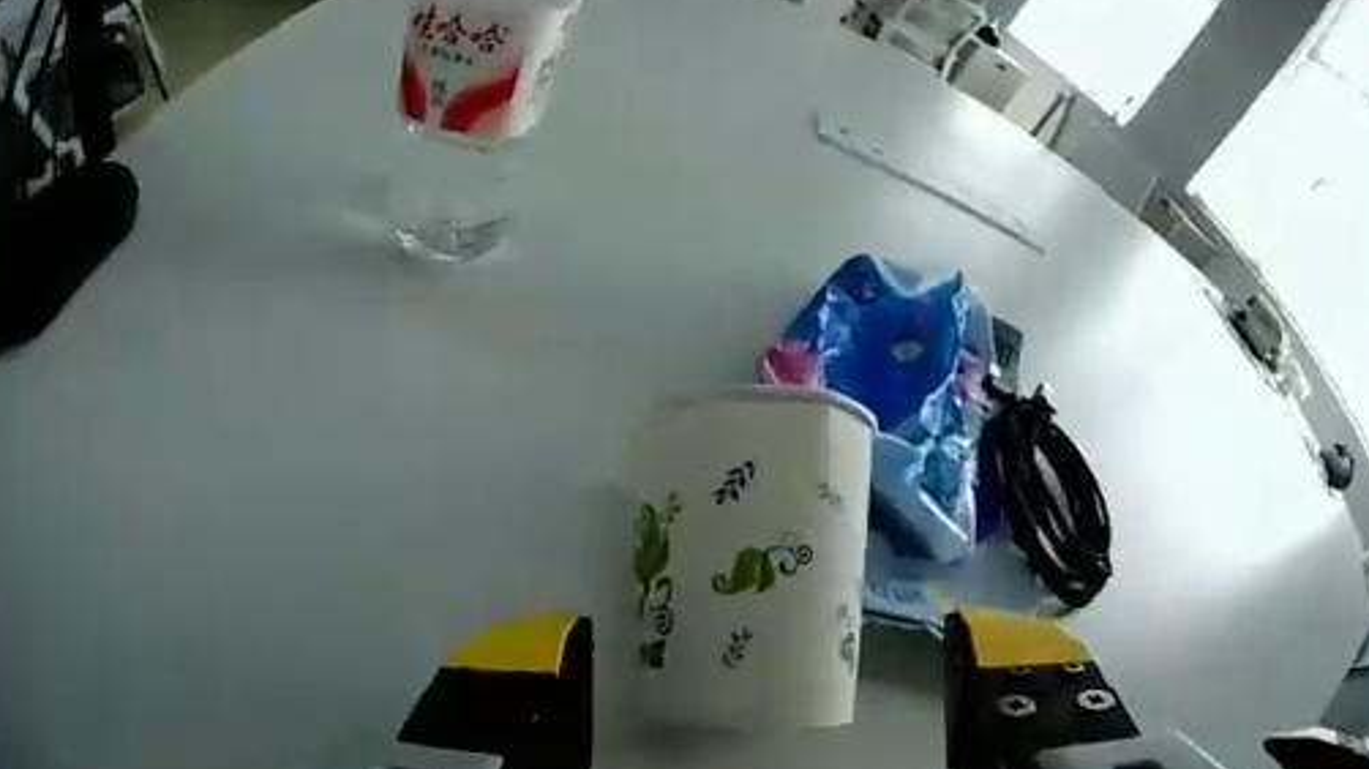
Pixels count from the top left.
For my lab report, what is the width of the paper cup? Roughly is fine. around 56 mm
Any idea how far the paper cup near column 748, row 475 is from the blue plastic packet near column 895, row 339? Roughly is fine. around 146 mm
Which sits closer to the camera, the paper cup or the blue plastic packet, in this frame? the paper cup
